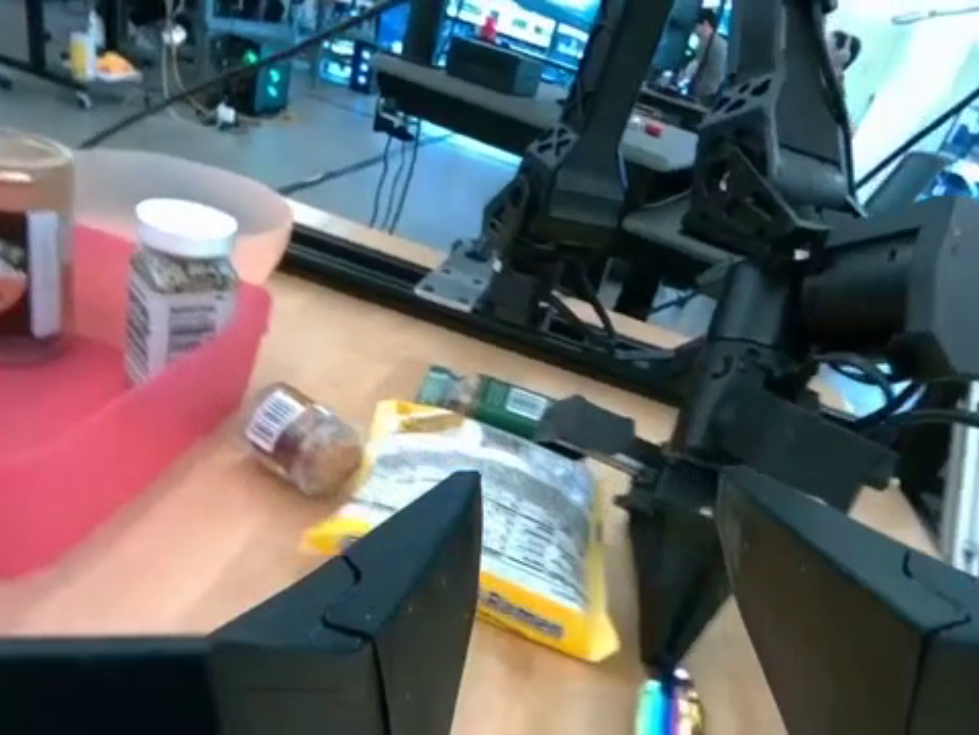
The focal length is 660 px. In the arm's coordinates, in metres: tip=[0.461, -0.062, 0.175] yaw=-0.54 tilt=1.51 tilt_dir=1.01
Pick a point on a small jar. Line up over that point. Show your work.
Small jar: pixel (182, 264)
Going straight down, the gripper lands: below the image
Gap right in the image ≈ -0.168 m
Gap up in the image ≈ 0.222 m
Image right, in the arm's axes = (cos(yaw), sin(yaw)) = (cos(-0.54), sin(-0.54)) = (0.858, -0.514)
Image up, in the arm's axes = (-sin(yaw), cos(yaw)) = (0.514, 0.858)
Move = gap right × image right + gap up × image up = -0.168 × (0.858, -0.514) + 0.222 × (0.514, 0.858) = (-0.030, 0.277) m
New position = tip + move = (0.461, -0.062) + (-0.030, 0.277) = (0.431, 0.215) m
Distance to move = √((-0.030)² + 0.277²) = 0.279 m
Lined up before moving (within 0.02 m)? 0.279 ≥ 0.02, so no
